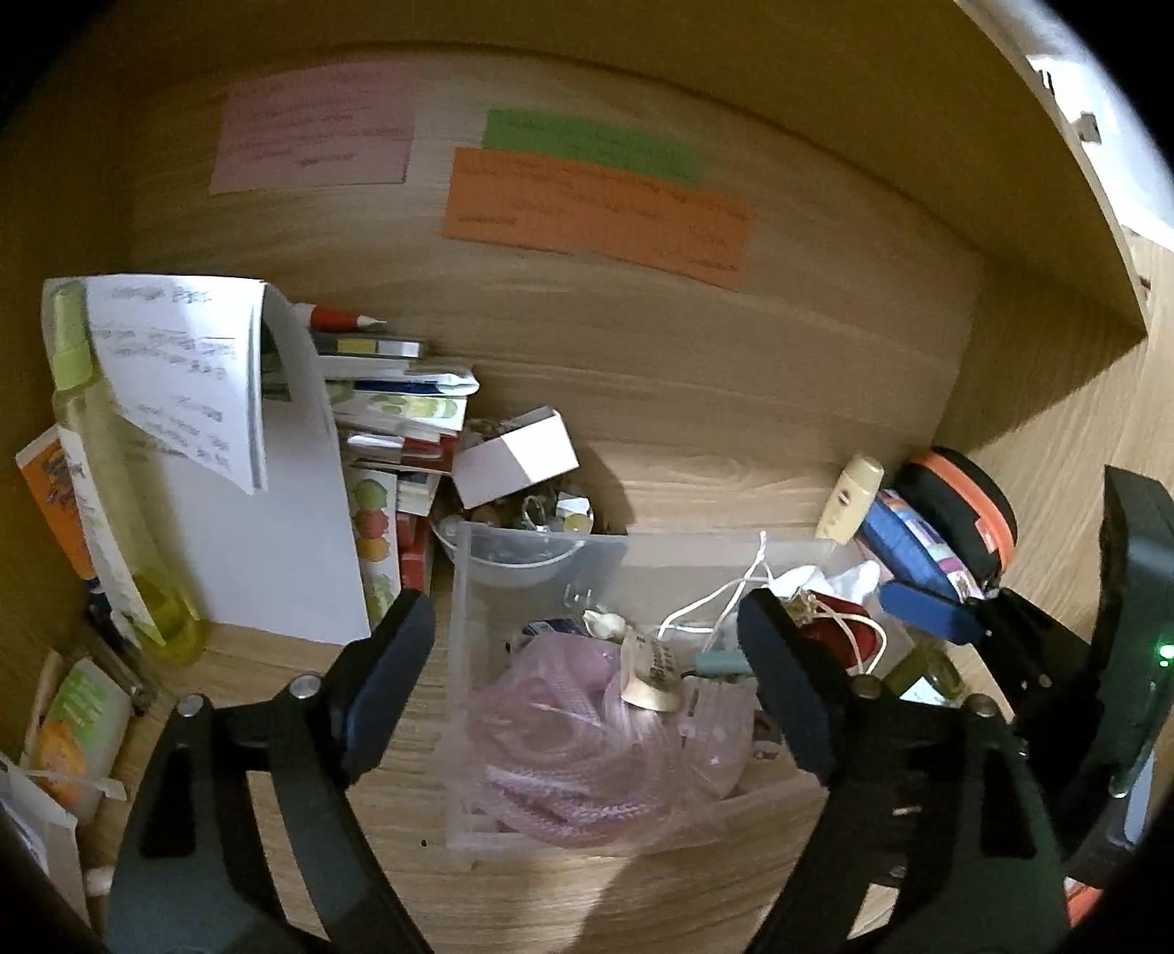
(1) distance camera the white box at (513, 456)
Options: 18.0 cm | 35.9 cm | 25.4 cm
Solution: 25.4 cm
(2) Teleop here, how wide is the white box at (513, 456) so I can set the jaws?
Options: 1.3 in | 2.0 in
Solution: 1.3 in
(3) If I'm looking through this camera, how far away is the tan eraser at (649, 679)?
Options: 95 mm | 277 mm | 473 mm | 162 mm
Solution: 162 mm
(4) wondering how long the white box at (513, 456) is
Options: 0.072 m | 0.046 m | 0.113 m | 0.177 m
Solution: 0.072 m
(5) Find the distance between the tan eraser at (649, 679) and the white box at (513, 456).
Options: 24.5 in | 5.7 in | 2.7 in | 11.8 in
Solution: 5.7 in
